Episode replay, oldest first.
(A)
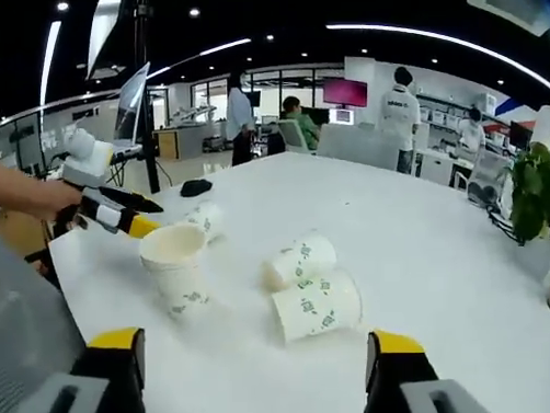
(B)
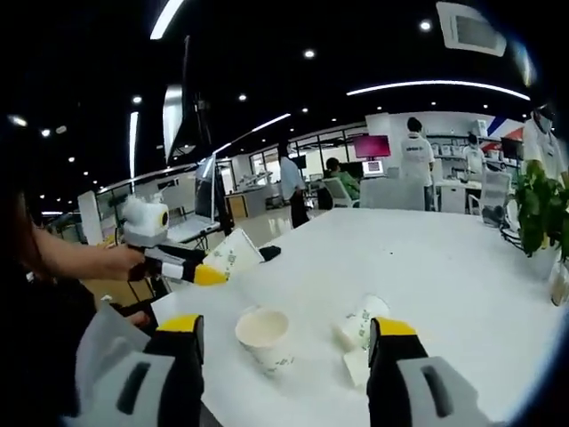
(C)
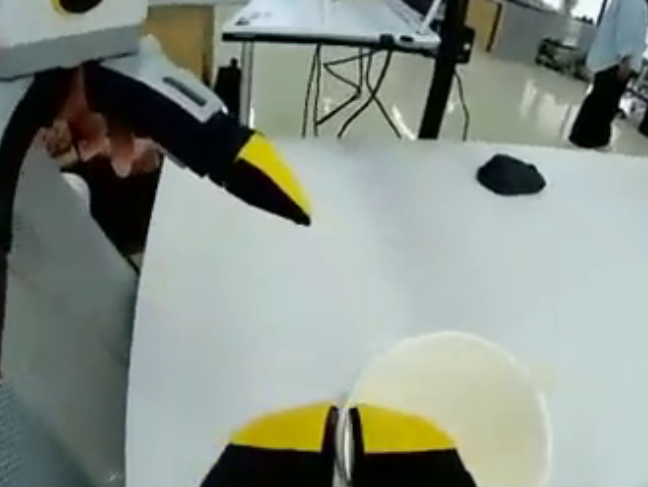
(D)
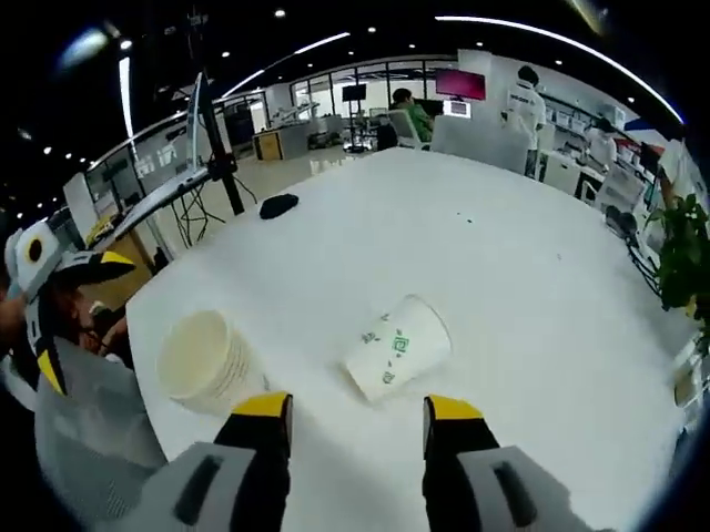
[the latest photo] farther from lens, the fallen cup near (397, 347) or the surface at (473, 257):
the surface at (473, 257)
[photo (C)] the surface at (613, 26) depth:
72 in
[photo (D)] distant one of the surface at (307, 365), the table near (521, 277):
the table near (521, 277)
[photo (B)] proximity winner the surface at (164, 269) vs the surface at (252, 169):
the surface at (164, 269)
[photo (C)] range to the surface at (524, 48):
163 in
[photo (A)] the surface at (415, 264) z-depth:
14 in
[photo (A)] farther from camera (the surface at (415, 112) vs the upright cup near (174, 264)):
the surface at (415, 112)
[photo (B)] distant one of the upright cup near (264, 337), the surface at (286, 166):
the surface at (286, 166)
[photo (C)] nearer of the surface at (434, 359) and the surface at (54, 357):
the surface at (434, 359)
